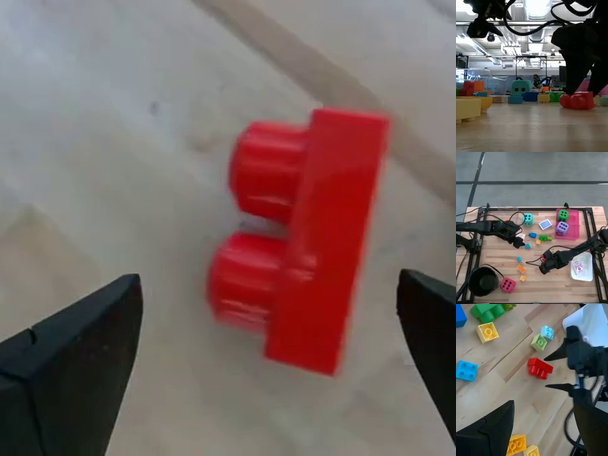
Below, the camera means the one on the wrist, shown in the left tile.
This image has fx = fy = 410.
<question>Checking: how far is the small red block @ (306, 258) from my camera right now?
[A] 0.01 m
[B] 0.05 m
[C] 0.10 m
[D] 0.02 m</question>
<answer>[C]</answer>
